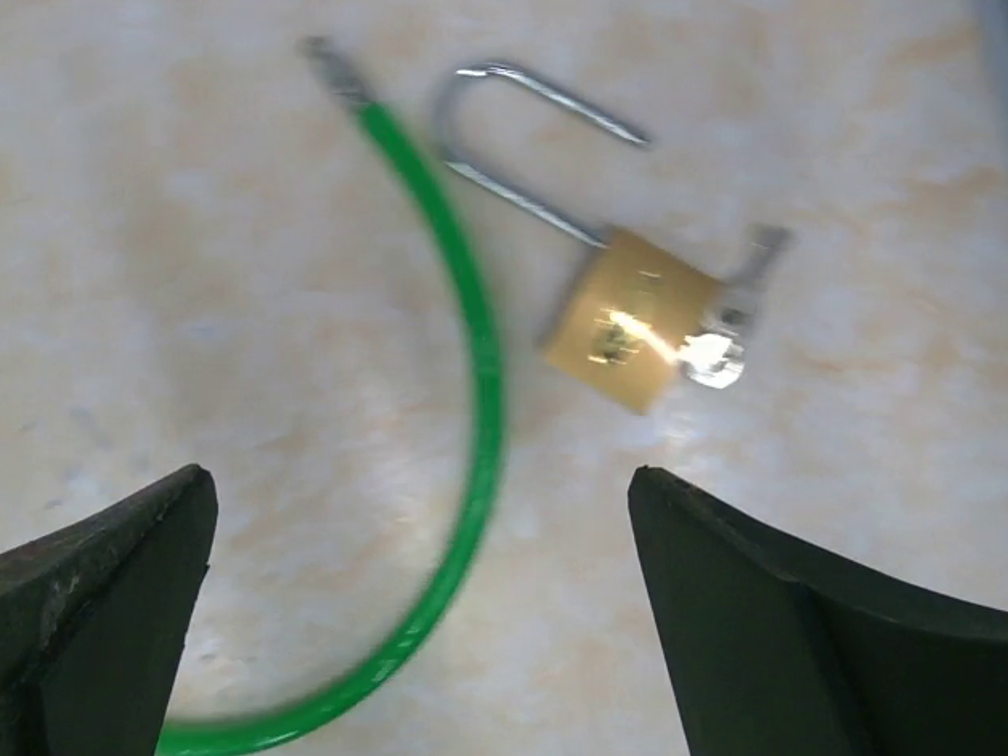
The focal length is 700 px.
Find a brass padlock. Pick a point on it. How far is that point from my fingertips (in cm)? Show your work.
Where the fingertips would meet: pixel (428, 478), depth ≈ 14.9 cm
Brass padlock: pixel (657, 320), depth ≈ 25.8 cm
Forward = object depth - fingertip depth = 25.8 - 14.9 = 10.9 cm
Right of the fingertips ≈ 8.2 cm
Down from the fingertips ≈ -4.3 cm
Distance = √(forward² + right² + down²) = √(10.9² + 8.2² + (-4.3)²) = 14.3 cm
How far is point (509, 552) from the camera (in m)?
0.284
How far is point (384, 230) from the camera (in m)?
0.277
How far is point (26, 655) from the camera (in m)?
0.079
